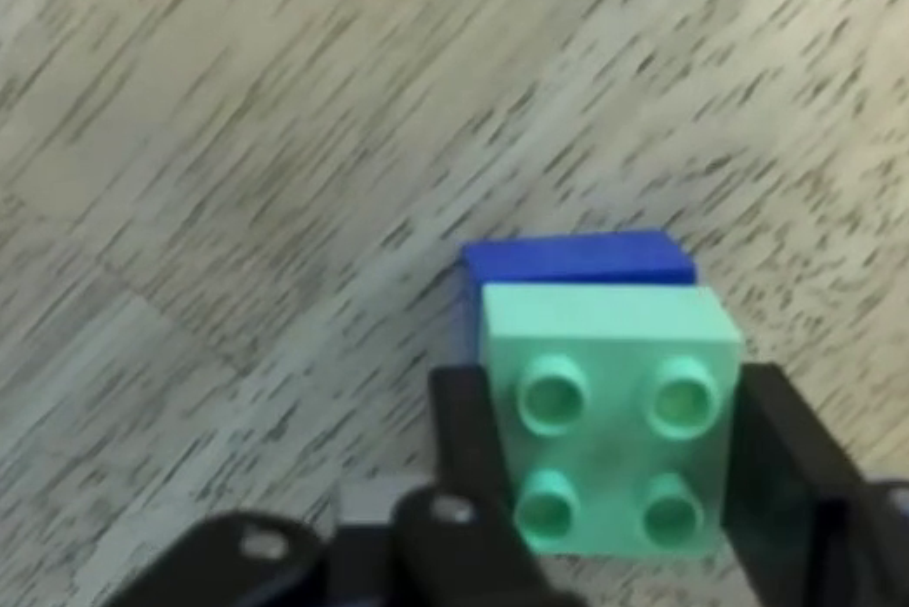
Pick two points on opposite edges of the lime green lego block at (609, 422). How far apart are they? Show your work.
Real span: about 3.5 cm
Edges: (606, 553), (614, 285)
Apparent span = sqrt((614 - 606)^2 + (553 - 285)^2) = 268 px
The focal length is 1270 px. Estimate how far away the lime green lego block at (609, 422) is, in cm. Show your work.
Distance = focal length * real span / apparent span = 1270 * 3.5 / 268 = 16.6 cm
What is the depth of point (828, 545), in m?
0.134
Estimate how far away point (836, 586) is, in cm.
13.1
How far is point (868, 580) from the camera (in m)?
0.116
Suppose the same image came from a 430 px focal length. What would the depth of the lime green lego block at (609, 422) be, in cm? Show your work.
Distance = focal length * real span / apparent span = 430 * 3.5 / 268 = 5.6 cm
